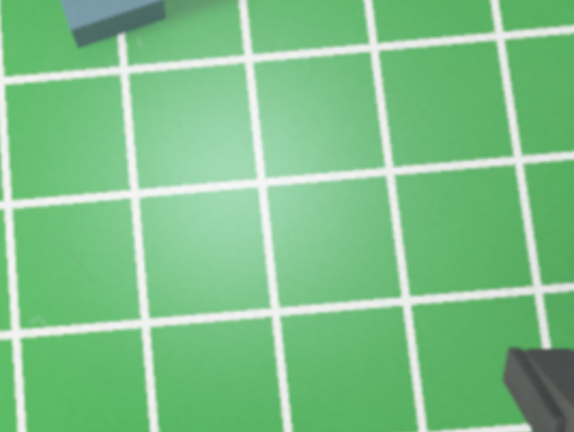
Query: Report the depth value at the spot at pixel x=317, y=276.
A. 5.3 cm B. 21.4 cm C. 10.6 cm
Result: B
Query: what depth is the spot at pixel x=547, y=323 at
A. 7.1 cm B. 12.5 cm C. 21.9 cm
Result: C
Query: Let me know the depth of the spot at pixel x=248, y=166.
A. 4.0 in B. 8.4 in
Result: B
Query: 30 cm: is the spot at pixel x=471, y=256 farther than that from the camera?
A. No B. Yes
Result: A
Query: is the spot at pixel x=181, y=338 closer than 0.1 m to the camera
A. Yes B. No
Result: B
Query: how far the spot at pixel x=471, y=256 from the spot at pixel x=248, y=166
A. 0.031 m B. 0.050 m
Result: B
